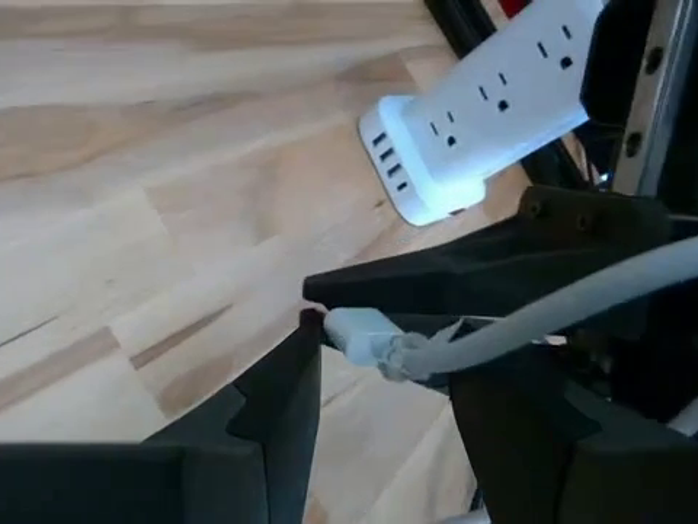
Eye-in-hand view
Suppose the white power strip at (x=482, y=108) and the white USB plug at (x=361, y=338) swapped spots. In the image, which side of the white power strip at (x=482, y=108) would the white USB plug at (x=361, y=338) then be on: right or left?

right

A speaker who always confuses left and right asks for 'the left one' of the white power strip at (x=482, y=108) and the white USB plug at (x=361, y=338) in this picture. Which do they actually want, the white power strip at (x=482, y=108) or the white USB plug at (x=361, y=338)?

the white power strip

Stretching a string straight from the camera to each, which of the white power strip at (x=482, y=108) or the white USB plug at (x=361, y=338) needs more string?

the white power strip

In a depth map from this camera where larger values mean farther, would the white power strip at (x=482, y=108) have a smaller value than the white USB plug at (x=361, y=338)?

no

